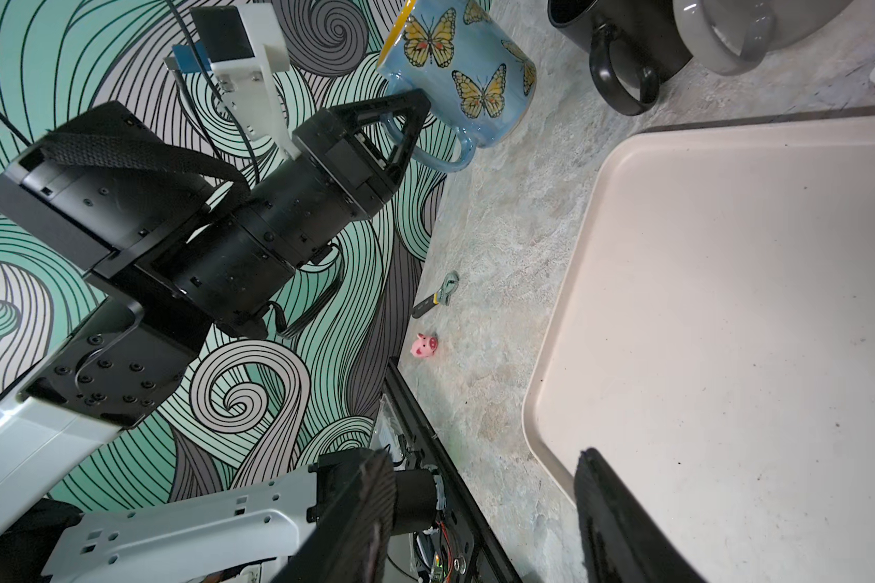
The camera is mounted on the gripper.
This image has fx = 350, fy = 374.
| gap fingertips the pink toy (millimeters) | 447 |
